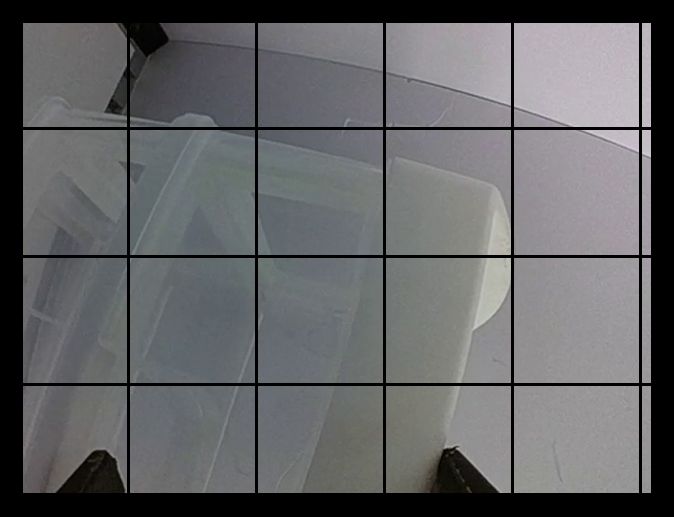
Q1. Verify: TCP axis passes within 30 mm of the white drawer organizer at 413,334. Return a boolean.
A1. False

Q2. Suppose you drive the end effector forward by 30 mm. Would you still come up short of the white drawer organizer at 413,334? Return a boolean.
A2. False

